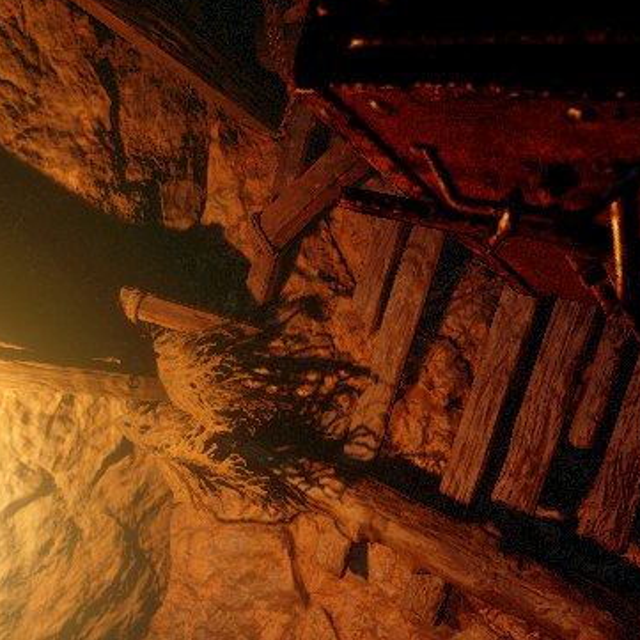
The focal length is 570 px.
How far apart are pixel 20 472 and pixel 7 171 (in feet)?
5.61

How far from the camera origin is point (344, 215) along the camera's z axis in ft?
13.2

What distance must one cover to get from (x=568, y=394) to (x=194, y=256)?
2.68 m

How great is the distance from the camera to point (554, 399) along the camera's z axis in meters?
2.93

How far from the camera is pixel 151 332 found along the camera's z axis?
147 inches

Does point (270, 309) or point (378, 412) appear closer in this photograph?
point (378, 412)

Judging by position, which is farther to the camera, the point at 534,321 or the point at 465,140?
the point at 534,321

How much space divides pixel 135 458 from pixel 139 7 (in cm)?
266

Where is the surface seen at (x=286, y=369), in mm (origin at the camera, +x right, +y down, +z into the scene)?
(-205, 348, 3760)

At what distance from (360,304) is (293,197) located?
2.51 ft

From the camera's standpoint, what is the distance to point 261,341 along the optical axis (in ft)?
12.4

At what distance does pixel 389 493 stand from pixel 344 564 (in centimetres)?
73

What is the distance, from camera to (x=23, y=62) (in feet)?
10.7

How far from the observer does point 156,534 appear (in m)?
4.42

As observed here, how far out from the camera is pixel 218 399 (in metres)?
3.34

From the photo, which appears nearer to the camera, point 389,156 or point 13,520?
point 389,156

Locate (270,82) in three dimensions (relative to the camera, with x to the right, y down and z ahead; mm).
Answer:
(-286, -1477, 4003)

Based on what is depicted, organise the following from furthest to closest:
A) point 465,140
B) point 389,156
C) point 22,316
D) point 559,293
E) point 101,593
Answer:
point 101,593 → point 22,316 → point 559,293 → point 389,156 → point 465,140

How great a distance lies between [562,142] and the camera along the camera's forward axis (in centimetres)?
63

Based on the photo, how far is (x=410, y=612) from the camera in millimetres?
3346

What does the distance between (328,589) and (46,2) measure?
3780 mm

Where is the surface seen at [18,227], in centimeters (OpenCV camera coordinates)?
(-161, -46, 340)

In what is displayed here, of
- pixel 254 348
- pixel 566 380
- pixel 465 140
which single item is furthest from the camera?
pixel 254 348
